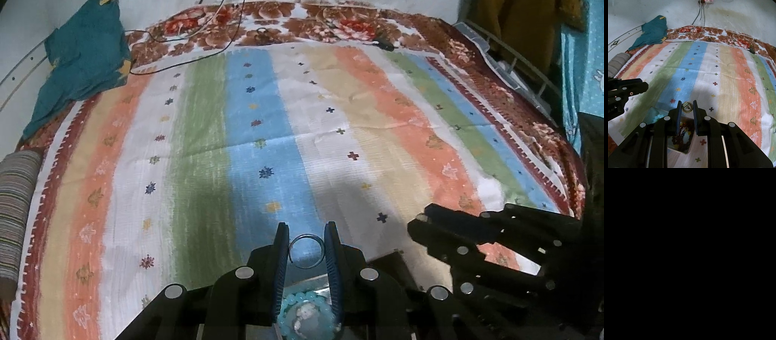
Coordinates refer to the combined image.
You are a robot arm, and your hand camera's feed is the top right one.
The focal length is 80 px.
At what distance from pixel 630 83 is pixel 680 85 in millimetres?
235

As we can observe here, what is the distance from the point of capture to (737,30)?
67.0 cm

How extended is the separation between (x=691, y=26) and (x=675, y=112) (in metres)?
1.050

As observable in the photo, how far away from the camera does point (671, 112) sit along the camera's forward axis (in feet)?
0.290

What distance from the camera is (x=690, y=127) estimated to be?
0.219m

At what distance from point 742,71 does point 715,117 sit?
0.309 meters

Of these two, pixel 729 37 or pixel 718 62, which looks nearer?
pixel 718 62

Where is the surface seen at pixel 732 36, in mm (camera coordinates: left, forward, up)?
(-446, 660, 512)

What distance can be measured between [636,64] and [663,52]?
225mm

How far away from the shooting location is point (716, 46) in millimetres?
580

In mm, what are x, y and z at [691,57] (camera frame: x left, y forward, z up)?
(4, 477, 168)

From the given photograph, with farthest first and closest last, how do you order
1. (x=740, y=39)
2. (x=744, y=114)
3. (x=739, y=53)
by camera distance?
1. (x=740, y=39)
2. (x=739, y=53)
3. (x=744, y=114)

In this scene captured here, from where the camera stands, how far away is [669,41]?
27.37 inches

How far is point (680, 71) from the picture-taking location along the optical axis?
0.393 meters

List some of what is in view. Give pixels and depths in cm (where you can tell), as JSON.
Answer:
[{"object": "turquoise bracelet", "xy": [657, 117]}, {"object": "ornament", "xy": [687, 107], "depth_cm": 11.7}]

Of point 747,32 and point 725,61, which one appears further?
point 747,32

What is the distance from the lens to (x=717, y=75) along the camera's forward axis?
0.357 m

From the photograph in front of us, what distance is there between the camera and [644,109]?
25.5 cm
